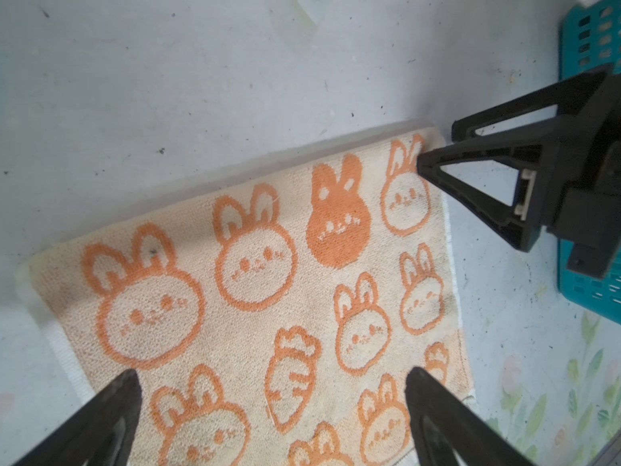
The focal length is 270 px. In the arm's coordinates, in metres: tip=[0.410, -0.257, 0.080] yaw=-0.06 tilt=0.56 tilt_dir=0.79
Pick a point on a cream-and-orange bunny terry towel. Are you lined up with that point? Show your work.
Cream-and-orange bunny terry towel: at (269, 296)
Where the gripper would land: (228, 320)
Offset right in the image ≈ 0.025 m
Offset up in the image ≈ 0.011 m
Image right, in the arm's axes = (cos(yaw), sin(yaw)) = (cos(-0.06), sin(-0.06)) = (0.998, -0.060)
Image up, in the arm's axes = (-sin(yaw), cos(yaw)) = (0.060, 0.998)
Move = offset right * image right + offset up * image up = 0.025 * (0.998, -0.060) + 0.011 * (0.060, 0.998) = (0.026, 0.009) m
New position = tip + move = (0.410, -0.257) + (0.026, 0.009) = (0.436, -0.248) m
Length of the move = sqrt(0.026^2 + 0.009^2) = 0.028 m
Lined up (within 0.02 m)? 0.028 >= 0.02, so no
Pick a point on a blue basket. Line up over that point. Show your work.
Blue basket: at (595, 41)
Where the gripper would land: (228, 320)
Offset right in the image ≈ 0.328 m
Offset up in the image ≈ 0.199 m
Image right, in the arm's axes = (cos(yaw), sin(yaw)) = (cos(-0.06), sin(-0.06)) = (0.998, -0.060)
Image up, in the arm's axes = (-sin(yaw), cos(yaw)) = (0.060, 0.998)
Move = offset right * image right + offset up * image up = 0.328 * (0.998, -0.060) + 0.199 * (0.060, 0.998) = (0.339, 0.179) m
New position = tip + move = (0.410, -0.257) + (0.339, 0.179) = (0.749, -0.078) m
Length of the move = sqrt(0.339^2 + 0.179^2) = 0.383 m
Lined up to begin with (within 0.02 m)? 0.383 >= 0.02, so no
